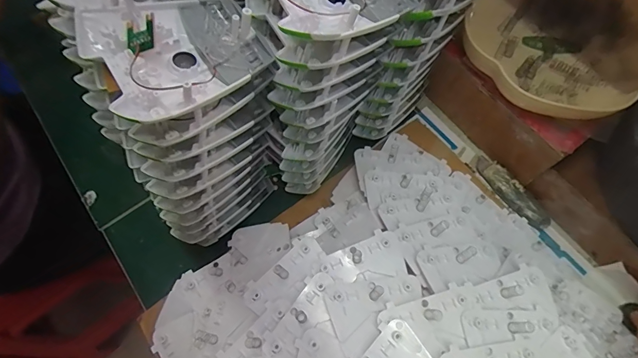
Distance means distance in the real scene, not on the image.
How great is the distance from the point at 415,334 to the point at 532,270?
0.411ft

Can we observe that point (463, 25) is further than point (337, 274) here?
Yes

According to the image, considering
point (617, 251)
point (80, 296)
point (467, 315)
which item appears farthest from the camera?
point (80, 296)

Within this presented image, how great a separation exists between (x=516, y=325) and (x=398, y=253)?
0.363 feet

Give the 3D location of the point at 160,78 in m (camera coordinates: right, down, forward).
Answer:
(-0.107, -0.068, 0.257)

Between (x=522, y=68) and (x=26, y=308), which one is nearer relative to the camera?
(x=522, y=68)

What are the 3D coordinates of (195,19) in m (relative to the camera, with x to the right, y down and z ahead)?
(-0.090, -0.117, 0.276)

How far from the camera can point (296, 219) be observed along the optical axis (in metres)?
0.426

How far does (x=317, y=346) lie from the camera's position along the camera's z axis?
11.97 inches

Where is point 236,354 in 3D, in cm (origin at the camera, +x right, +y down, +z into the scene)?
(-7.0, 15.0, 31.8)

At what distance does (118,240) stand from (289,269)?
0.819 ft

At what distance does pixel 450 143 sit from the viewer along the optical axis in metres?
0.471

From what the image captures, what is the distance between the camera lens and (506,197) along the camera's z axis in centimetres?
42.9

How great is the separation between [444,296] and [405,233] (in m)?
0.066

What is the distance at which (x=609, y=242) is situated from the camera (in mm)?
373

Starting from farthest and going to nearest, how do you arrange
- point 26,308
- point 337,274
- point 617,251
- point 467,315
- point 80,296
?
point 80,296 → point 26,308 → point 617,251 → point 337,274 → point 467,315

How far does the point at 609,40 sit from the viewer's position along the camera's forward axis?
0.390 metres

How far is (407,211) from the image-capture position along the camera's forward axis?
376mm

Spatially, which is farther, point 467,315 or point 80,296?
point 80,296

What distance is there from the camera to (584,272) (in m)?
0.406

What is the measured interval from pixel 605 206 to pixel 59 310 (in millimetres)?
915

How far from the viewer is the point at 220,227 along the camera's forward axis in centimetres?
40.4

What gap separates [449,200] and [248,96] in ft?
0.757
